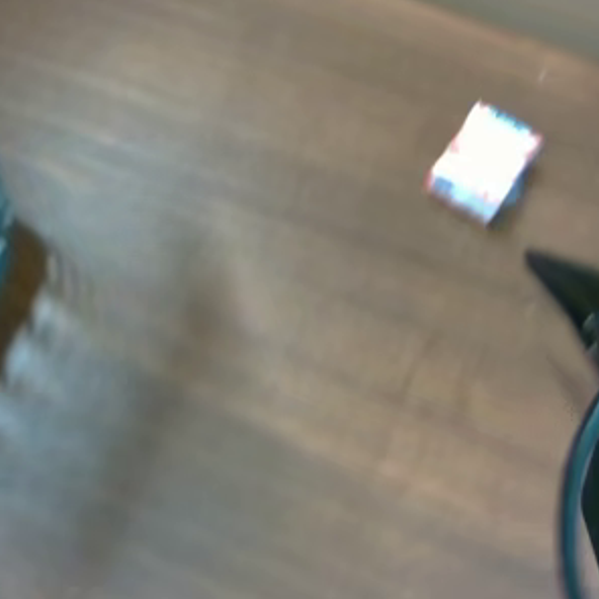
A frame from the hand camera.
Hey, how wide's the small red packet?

55 millimetres

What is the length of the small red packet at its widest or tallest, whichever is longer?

78 millimetres

